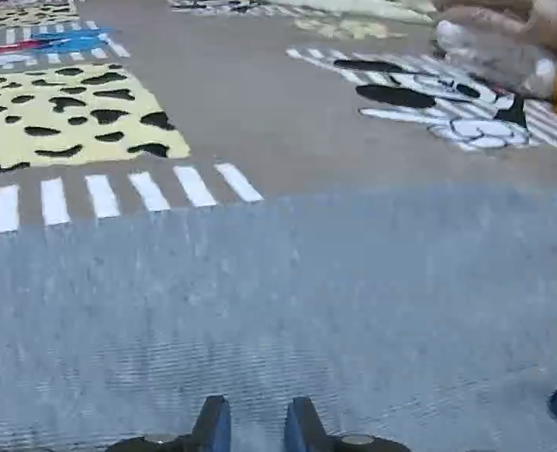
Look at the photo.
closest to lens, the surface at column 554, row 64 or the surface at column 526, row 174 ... The surface at column 526, row 174.
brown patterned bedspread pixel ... column 269, row 126
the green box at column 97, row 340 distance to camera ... Not in view.
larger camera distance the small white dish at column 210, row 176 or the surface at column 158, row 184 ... Not in frame.
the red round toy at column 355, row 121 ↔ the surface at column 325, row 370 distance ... Can't see any red round toy.
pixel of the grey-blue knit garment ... column 176, row 320
